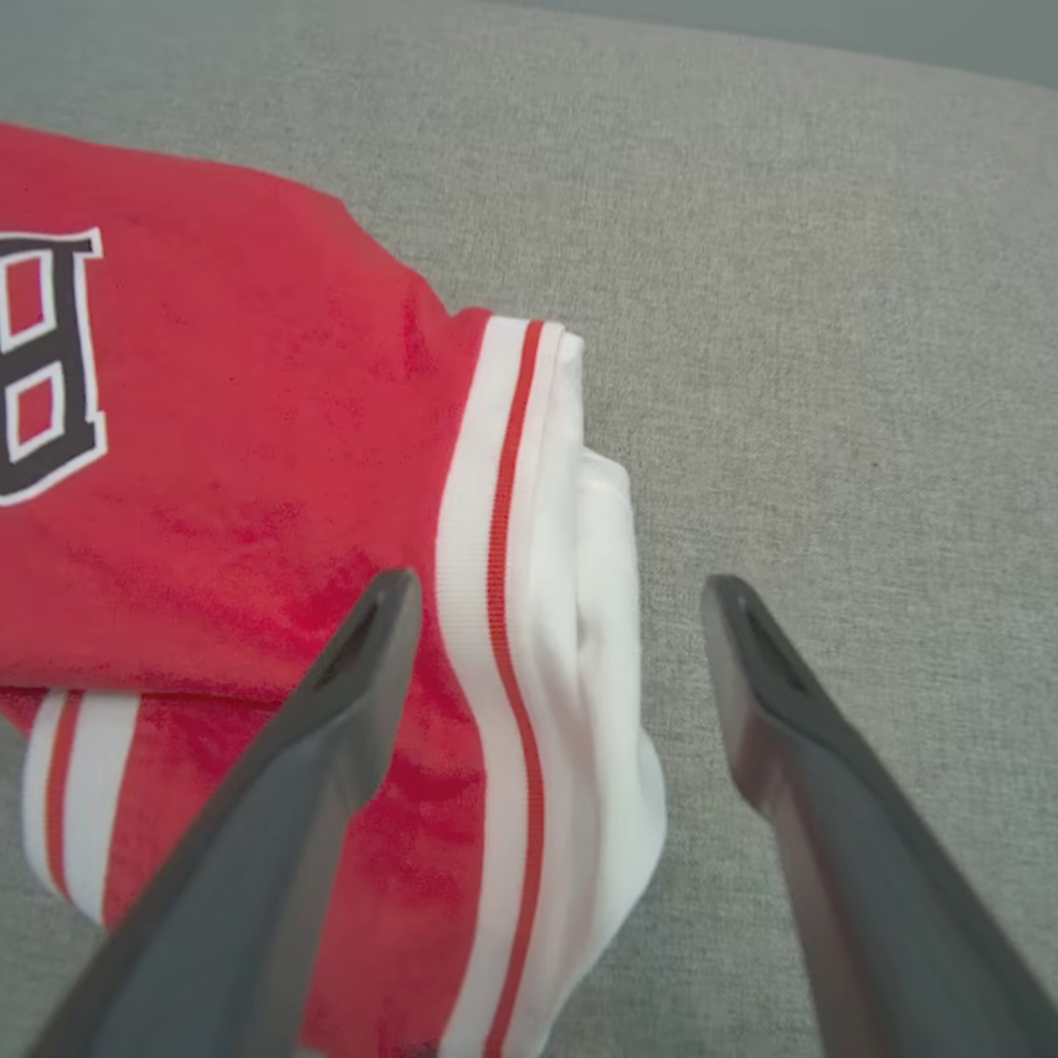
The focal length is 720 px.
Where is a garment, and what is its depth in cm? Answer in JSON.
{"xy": [110, 472], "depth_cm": 14.2}
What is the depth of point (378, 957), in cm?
12.4
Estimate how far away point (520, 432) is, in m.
0.150
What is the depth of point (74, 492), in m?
0.139
